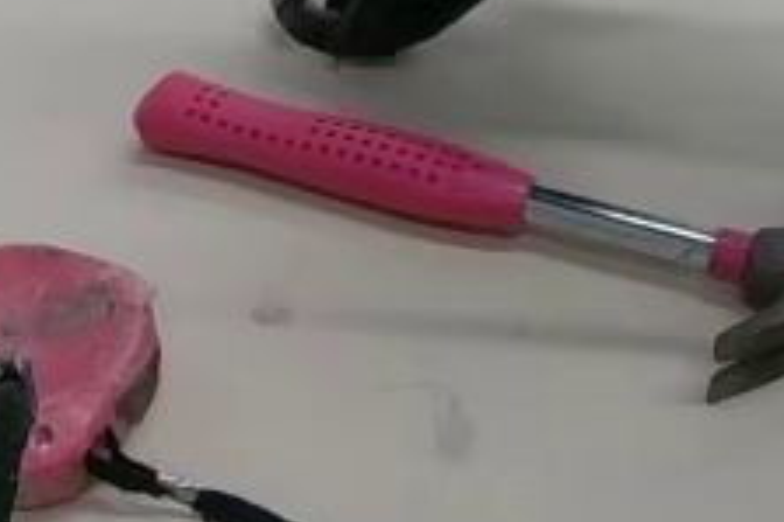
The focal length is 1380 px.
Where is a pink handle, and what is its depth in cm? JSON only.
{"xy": [400, 173], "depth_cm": 33.4}
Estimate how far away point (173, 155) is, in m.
0.357
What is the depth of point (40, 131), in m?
0.370
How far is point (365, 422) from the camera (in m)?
0.284
